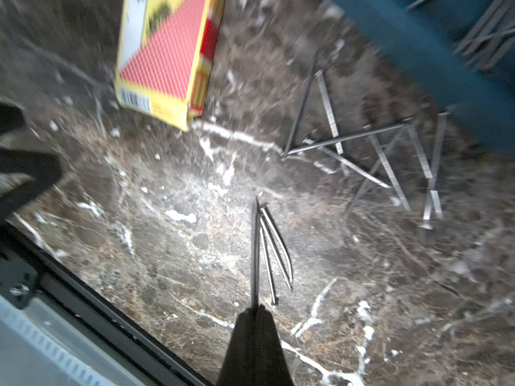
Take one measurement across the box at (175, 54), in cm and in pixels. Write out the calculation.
True span ≈ 7.1 cm
Edge pixels: (118, 48), (212, 59)
Span in pixels = √((212 − 118)² + (59 − 48)²) = 95 px
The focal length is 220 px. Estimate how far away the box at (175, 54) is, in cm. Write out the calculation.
Distance from the camera = focal length × true span / span in pixels = 220 × 7.1 / 95 = 16.4 cm
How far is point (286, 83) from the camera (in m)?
0.170
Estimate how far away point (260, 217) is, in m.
0.196
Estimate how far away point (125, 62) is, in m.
0.171
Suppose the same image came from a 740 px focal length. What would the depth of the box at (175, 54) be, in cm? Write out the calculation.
Distance from the camera = focal length × true span / span in pixels = 740 × 7.1 / 95 = 55.3 cm
